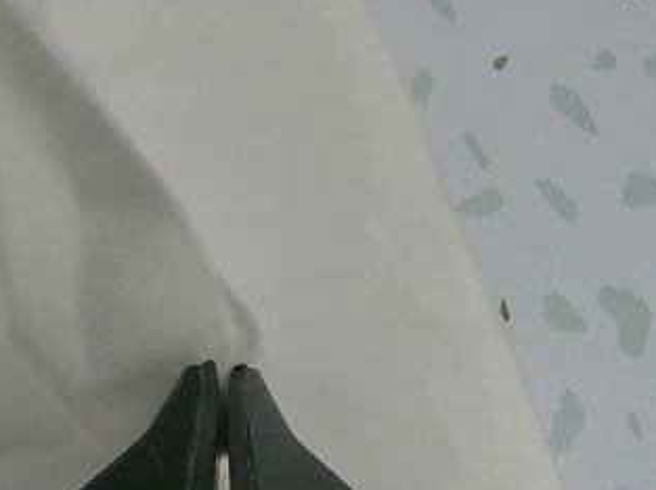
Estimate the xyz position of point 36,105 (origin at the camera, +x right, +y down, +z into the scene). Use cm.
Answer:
(-5.9, -2.9, 16.4)

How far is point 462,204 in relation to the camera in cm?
21.5

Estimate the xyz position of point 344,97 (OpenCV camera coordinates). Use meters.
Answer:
(0.003, -0.034, 0.196)

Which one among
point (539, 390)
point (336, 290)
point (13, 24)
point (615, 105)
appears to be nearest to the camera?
point (13, 24)

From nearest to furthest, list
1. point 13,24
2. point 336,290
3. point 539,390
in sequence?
1. point 13,24
2. point 336,290
3. point 539,390

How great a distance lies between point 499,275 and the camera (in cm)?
21.8

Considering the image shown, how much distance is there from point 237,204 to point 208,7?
44 millimetres

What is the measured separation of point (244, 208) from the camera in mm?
183

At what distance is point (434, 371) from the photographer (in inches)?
7.78

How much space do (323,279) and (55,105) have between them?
70mm

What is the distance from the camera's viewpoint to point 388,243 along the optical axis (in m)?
0.197

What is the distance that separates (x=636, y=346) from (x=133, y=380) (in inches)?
5.63

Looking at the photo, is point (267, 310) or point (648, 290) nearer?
point (267, 310)

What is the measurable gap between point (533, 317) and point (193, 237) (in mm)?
96

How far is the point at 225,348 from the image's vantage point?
0.570 ft

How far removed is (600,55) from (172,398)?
6.71 inches

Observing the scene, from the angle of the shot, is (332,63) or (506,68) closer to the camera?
(332,63)

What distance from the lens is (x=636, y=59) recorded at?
24.6 cm

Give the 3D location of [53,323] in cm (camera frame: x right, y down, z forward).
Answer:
(-5.5, 1.6, 16.0)

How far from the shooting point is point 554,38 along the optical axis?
0.767ft

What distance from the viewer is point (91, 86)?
16.9cm

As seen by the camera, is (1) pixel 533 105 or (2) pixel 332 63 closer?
(2) pixel 332 63

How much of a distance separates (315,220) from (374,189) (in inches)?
0.67
